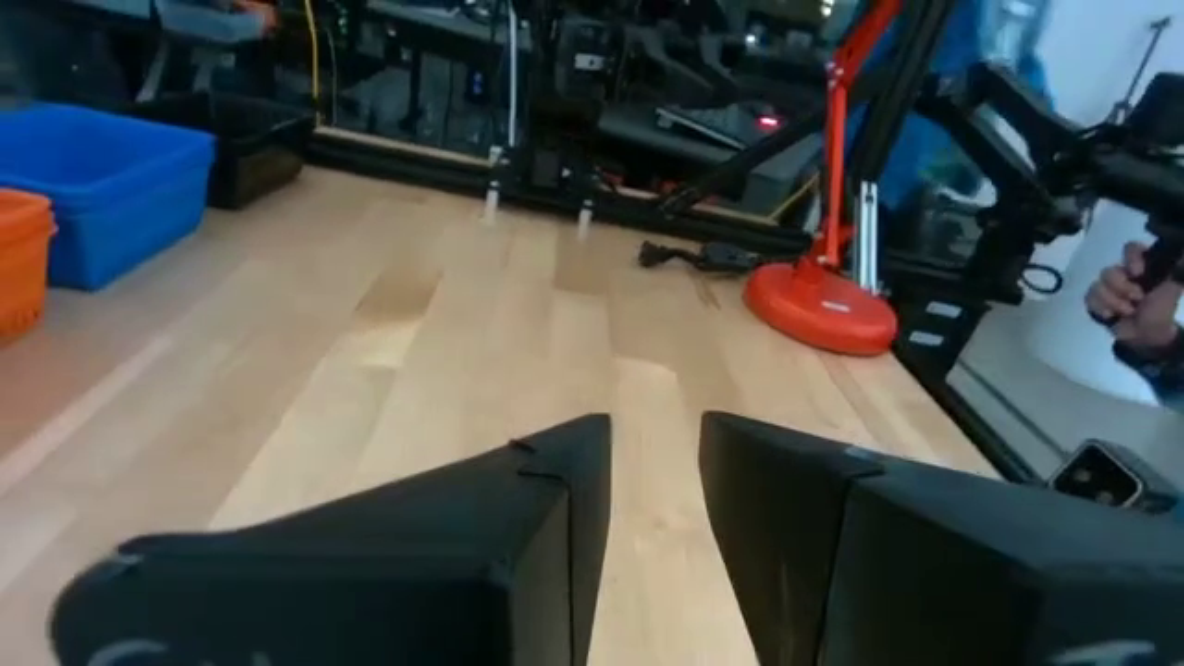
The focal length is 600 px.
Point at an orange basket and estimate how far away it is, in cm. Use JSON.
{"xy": [26, 215], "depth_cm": 30.9}
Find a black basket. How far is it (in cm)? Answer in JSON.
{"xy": [272, 163], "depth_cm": 56.0}
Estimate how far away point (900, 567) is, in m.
0.052
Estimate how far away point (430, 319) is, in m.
0.434
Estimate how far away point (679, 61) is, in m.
0.472
